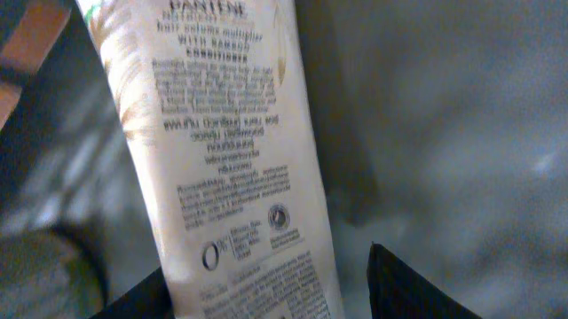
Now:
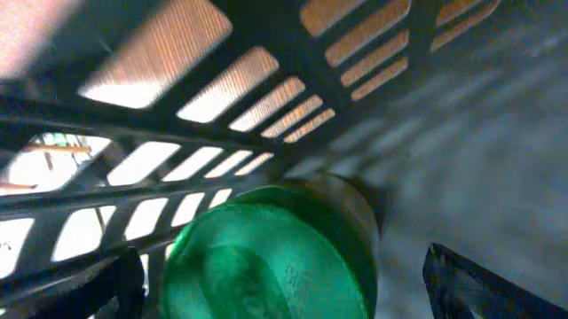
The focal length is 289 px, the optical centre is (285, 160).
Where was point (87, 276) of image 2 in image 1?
on the gripper
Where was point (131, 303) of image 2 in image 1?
on the gripper
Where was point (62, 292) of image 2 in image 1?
on the gripper
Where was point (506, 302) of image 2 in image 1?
on the gripper
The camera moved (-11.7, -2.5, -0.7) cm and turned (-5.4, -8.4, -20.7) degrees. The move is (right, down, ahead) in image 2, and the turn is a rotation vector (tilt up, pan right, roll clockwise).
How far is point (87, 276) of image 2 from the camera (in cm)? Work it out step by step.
Match in image 1: it moves with the camera, so can't triangulate
Depth ~ 7.2 cm
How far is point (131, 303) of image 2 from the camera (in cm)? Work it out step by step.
Match in image 1: it moves with the camera, so can't triangulate
Depth ~ 8.7 cm
